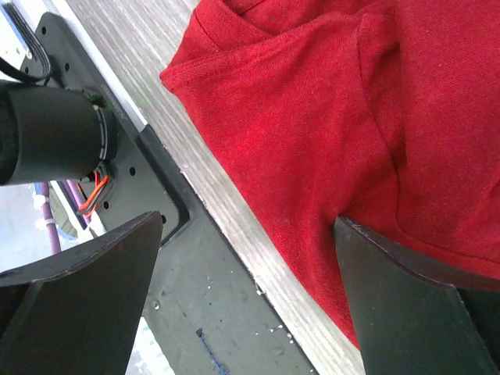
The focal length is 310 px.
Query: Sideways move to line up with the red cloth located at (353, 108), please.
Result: 0.048m to the right, approximately.
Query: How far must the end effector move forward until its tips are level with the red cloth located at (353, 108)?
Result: I'd say 0.031m.
